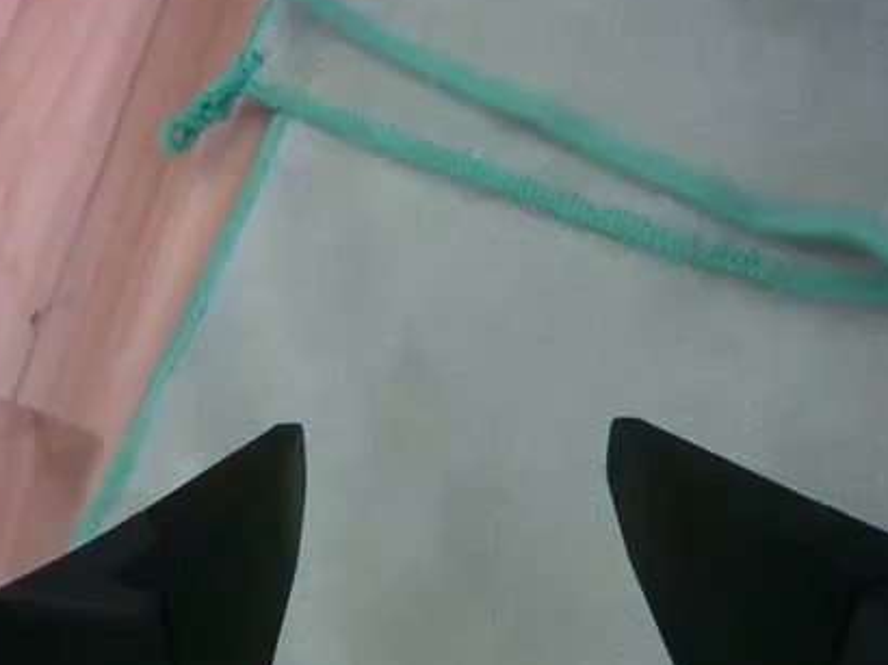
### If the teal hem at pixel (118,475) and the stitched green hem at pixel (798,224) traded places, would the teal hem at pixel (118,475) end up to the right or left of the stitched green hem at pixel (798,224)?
right

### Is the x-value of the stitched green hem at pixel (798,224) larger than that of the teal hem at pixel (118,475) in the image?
yes

